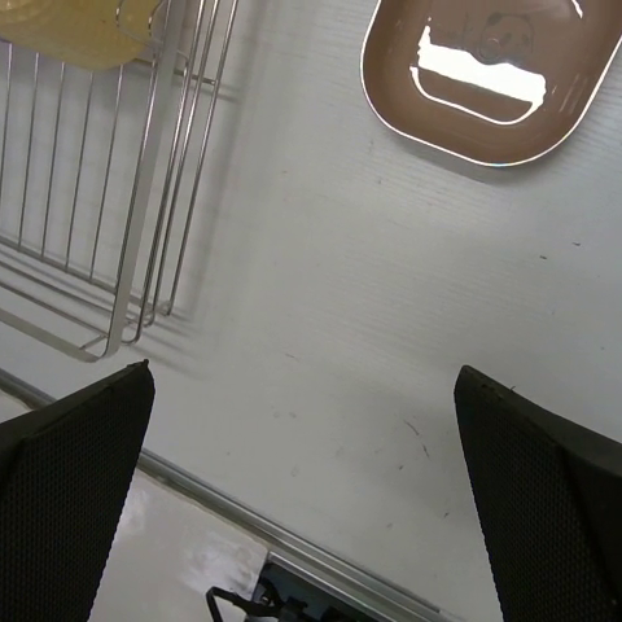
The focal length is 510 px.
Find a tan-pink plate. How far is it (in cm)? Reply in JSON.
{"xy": [486, 80], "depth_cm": 33.2}
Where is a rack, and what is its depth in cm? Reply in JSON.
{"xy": [57, 175], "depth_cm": 47.9}
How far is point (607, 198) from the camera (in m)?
0.323
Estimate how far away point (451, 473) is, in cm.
39.7
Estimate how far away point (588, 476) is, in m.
0.074
